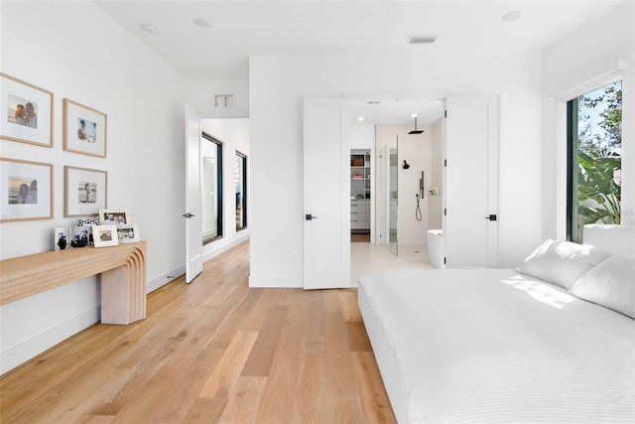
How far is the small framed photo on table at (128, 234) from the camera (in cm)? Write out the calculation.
Edges: (117, 233), (139, 233)
Real size ≈ 20.0 cm
Size in the image = 139 − 117 = 22 px
Focal length ≈ 310 px
Depth = focal length × real size ÷ size in the image = 310 × 20.0 ÷ 22 = 281.8 cm
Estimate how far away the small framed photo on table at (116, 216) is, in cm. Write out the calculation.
Edges: (99, 216), (130, 217)
Real size ≈ 28.4 cm
Size in the image = √((130 − 99)² + (217 − 216)²) = 31 px
Depth = focal length × real size ÷ size in the image = 310 × 28.4 ÷ 31 = 284.0 cm
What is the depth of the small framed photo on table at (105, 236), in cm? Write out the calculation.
Edges: (92, 236), (118, 236)
Real size ≈ 21.3 cm
Size in the image = 118 − 92 = 26 px
Depth = focal length × real size ÷ size in the image = 310 × 21.3 ÷ 26 = 254.0 cm
